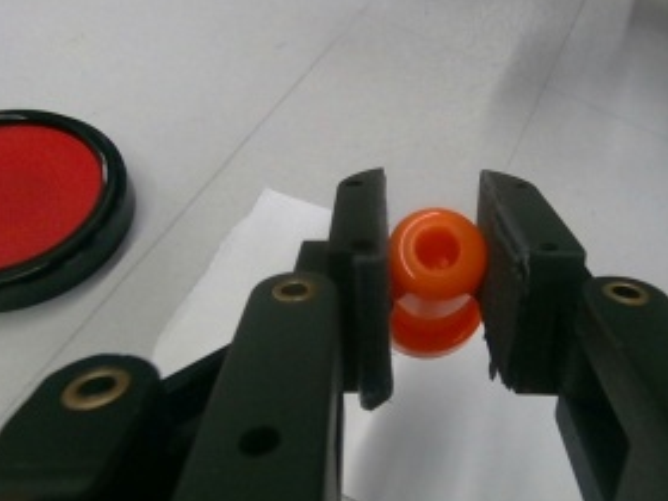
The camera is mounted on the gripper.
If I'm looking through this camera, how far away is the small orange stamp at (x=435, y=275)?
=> Roughly 0.095 meters from the viewpoint.
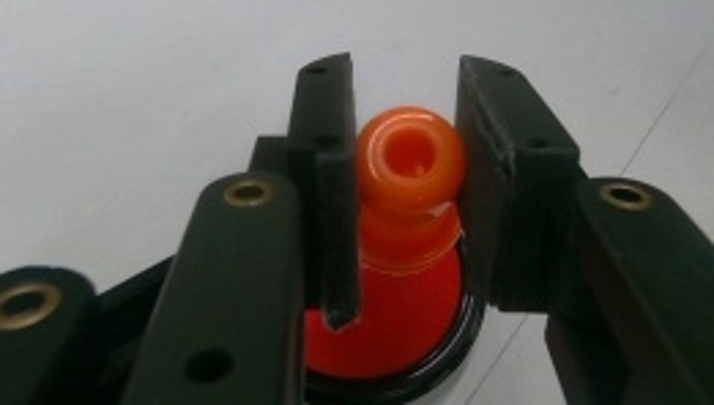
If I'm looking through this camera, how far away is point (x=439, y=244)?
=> Roughly 0.106 meters from the viewpoint.
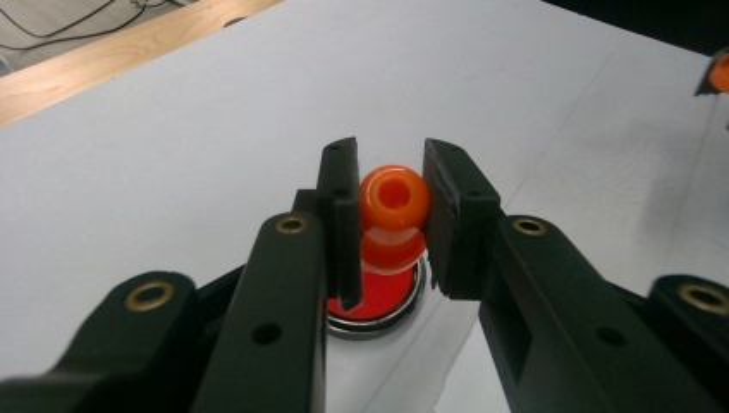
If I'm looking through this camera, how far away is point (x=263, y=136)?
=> Roughly 0.262 meters from the viewpoint.
